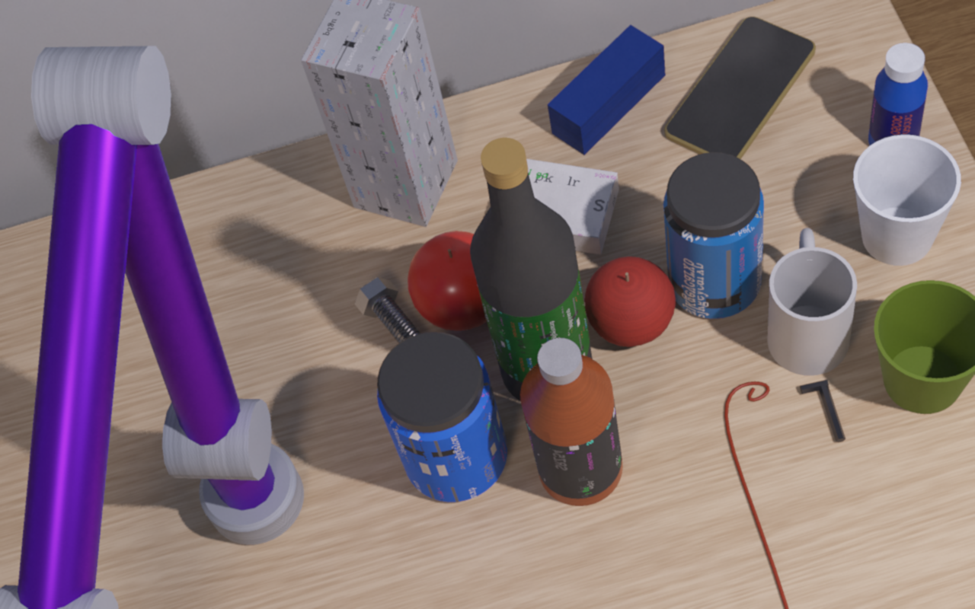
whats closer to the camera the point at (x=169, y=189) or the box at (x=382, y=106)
the point at (x=169, y=189)
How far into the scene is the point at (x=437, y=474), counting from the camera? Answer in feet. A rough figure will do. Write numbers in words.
four feet
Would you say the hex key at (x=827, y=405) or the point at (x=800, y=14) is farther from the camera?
the point at (x=800, y=14)
